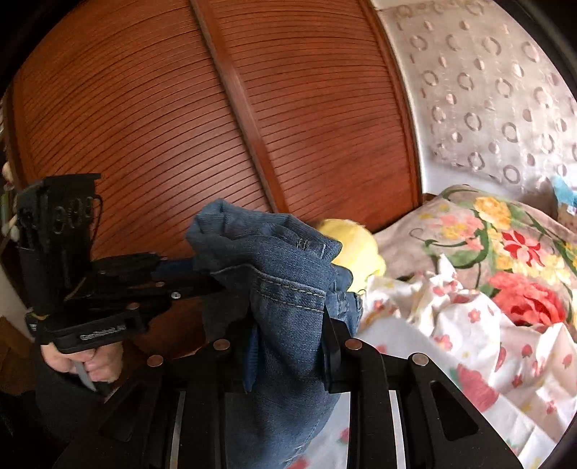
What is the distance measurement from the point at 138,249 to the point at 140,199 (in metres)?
0.134

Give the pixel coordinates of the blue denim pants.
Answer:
[289, 285]

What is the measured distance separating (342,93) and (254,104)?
31.4cm

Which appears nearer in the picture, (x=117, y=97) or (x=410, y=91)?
(x=117, y=97)

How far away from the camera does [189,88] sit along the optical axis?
0.433 meters

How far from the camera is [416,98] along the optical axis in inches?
53.74

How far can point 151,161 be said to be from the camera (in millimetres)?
466

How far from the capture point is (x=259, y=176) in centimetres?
60.9

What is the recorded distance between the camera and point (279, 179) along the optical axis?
2.055ft

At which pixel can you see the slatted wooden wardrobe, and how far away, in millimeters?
[216,126], 508 millimeters

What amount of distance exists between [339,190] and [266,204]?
26.2 centimetres

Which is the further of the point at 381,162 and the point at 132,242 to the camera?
the point at 381,162

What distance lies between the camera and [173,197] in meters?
0.525

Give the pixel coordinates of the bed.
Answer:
(469, 343)

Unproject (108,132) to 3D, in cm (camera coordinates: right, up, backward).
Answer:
(-43.2, 28.6, -37.9)

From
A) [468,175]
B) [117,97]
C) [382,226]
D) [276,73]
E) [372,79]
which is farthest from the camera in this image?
[468,175]

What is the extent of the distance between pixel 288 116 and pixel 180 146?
30.6cm

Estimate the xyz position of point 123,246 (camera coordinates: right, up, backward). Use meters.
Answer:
(-0.427, 0.008, -0.498)

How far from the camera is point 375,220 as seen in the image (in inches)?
33.92

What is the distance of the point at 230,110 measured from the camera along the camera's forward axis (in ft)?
1.657
